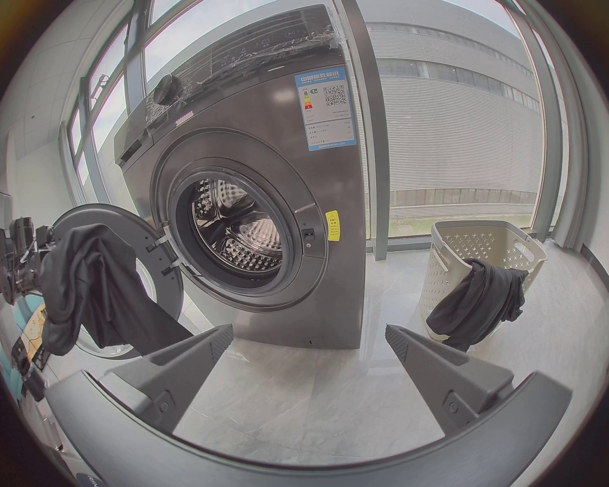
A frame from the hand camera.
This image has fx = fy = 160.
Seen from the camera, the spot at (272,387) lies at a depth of 43 centimeters.
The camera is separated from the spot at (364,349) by 50 centimeters.
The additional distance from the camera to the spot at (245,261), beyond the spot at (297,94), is 36 centimeters.
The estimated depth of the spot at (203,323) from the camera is 70 centimeters.
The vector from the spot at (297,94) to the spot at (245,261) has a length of 48 centimeters.
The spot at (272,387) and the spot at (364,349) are 34 centimeters apart.
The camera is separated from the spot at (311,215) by 27 centimeters.
